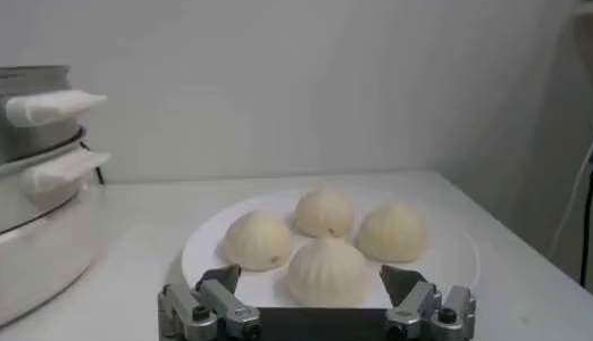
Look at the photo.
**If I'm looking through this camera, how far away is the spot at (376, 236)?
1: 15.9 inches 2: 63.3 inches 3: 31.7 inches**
1

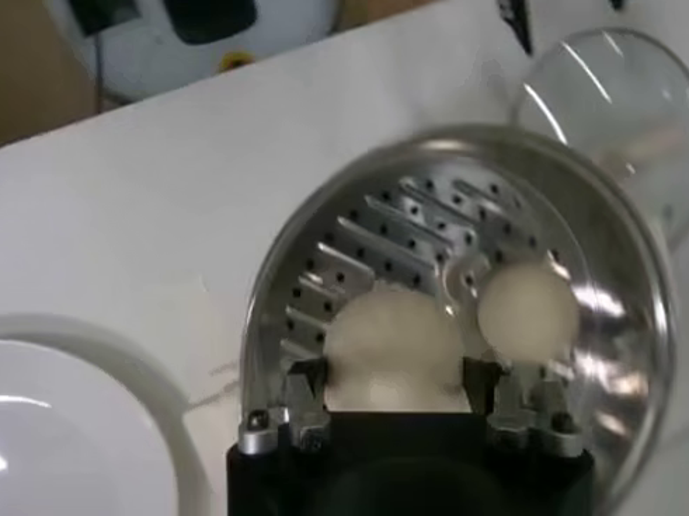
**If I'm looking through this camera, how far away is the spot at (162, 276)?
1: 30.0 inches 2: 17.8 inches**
2

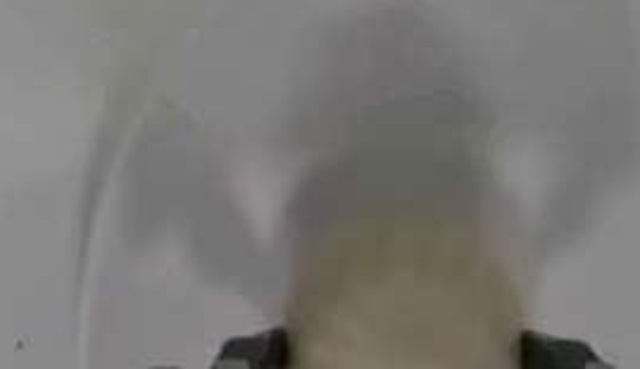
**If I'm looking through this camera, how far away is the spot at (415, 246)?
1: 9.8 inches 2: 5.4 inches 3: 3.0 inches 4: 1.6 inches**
1

